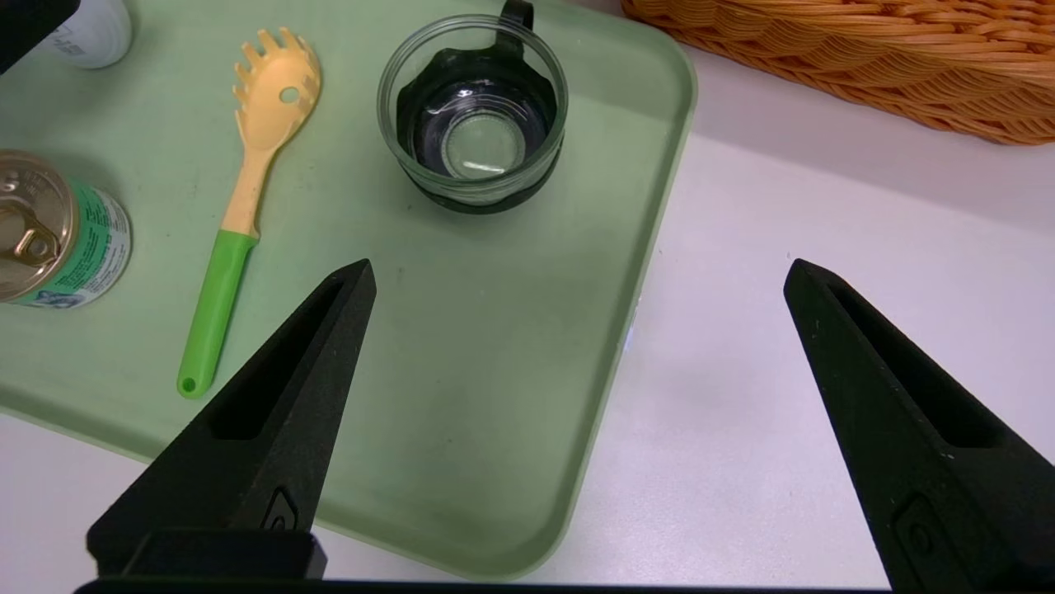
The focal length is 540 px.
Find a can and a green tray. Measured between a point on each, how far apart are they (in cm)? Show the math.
Can: pixel (63, 221), depth ~ 22.1 cm
Green tray: pixel (511, 285), depth ~ 25.2 cm
Difference across the image ~ 18.7 cm
Depth difference = 25.2 - 22.1 = 3.1 cm
Straight-line distance = sqrt(difference across the image**2 + depth difference**2) = sqrt(18.7**2 + 3.1**2) = 19.0 cm
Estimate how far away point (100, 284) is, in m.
0.244
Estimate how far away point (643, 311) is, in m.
0.253
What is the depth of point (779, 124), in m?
0.268
